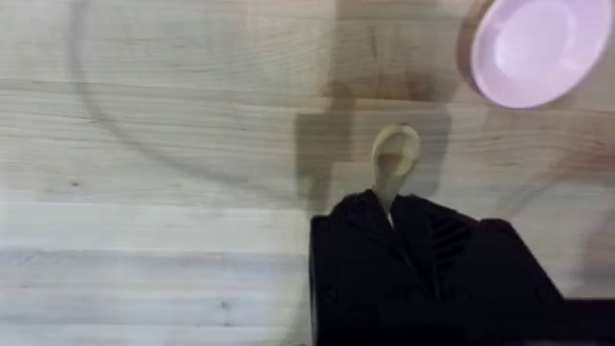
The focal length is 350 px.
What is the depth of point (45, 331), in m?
0.331
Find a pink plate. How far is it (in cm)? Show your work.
Pixel: (541, 38)
Edges: (472, 54), (601, 54)
Size in pixels = 601 - 472 = 129 px
True size ≈ 7.9 cm
Depth = focal length * true size / size in pixels = 350 * 7.9 / 129 = 21.4 cm
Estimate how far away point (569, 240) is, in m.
0.299
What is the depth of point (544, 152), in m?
0.257
